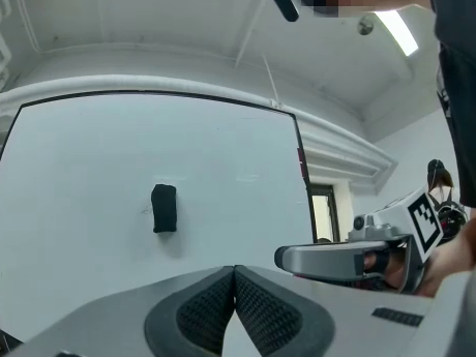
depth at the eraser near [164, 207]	14 in
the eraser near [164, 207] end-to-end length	5 in
